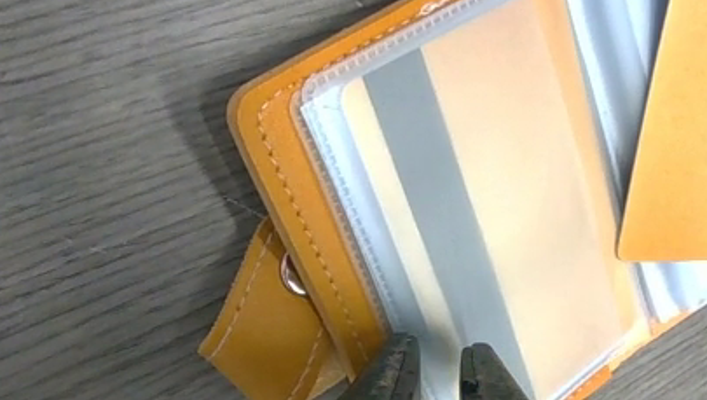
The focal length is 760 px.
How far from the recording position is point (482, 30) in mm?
142

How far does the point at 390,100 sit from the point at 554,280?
0.181 feet

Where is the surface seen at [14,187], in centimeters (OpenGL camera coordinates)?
(-5.1, 0.2, -12.2)

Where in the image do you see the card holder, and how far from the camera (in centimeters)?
(590, 18), 15.2 centimeters

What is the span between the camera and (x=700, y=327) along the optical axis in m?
0.193

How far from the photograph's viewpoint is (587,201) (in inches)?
6.26

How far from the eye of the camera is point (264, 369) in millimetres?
139

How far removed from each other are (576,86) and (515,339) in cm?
5.4

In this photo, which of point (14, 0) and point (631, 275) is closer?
point (14, 0)

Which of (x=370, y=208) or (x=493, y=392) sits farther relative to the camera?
(x=370, y=208)

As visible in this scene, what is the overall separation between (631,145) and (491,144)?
37 millimetres

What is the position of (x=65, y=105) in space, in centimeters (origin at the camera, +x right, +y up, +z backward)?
(-4.3, 1.4, -12.3)

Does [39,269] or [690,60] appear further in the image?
[690,60]

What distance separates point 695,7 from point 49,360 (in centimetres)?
13.8

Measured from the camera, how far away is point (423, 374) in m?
0.148

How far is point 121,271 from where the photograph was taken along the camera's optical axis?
13.0cm

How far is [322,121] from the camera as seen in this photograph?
0.131 m

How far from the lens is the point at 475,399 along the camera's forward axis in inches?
4.14
